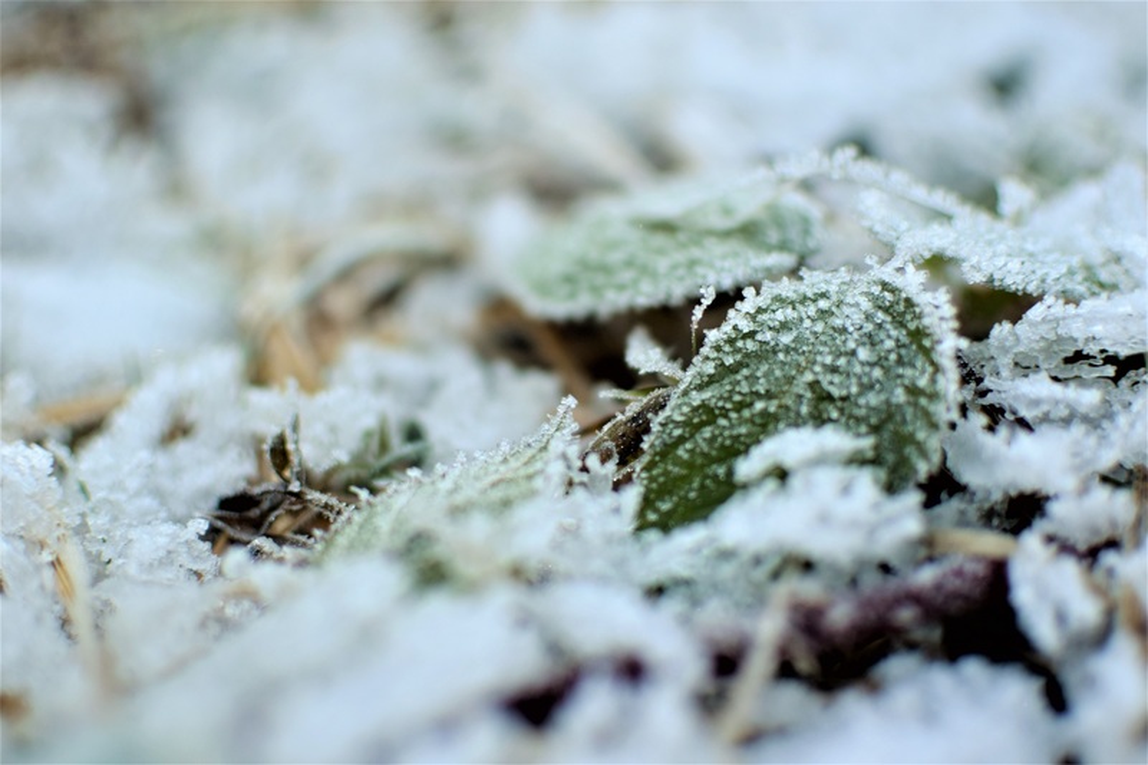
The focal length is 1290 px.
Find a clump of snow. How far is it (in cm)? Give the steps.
Pixel: (1054, 599)
Edge pixels: (1021, 537), (1081, 648)
Size in the image = √((1081 − 1021)² + (648 − 537)²) = 126 px
Real size ≈ 1.1 cm
Distance from the camera = focal length × real size ÷ size in the image = 1290 × 1.1 ÷ 126 = 11.3 cm
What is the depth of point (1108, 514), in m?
0.118
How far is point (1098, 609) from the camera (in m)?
0.111
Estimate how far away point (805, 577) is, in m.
0.119
